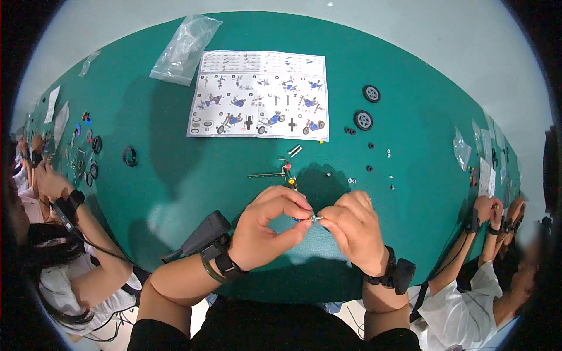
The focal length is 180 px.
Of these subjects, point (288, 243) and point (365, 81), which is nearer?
point (288, 243)

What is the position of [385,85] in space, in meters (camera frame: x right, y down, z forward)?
(0.213, -0.178, 0.298)

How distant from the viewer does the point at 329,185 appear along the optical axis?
28.4cm

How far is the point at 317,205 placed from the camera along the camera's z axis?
0.936 ft

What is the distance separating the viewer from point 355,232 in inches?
7.22

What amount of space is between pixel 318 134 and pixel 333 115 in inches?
1.85

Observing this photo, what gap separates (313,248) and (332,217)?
115 millimetres

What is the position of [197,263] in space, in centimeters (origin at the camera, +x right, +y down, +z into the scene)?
(-11.8, 12.7, 20.6)

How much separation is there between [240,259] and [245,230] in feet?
0.134

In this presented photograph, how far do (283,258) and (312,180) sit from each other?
0.462 feet

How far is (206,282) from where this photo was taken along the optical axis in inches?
7.61

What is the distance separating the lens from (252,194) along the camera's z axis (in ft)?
0.896

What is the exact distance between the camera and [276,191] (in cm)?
21.9

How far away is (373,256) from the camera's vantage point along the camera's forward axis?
0.639 ft

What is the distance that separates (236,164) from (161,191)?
0.477 feet

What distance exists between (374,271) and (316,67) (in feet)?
1.155

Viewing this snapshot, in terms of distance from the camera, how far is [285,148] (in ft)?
0.911

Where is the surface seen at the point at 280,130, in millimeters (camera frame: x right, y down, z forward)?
(-4, -63, 275)

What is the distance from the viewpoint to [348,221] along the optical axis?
7.28 inches
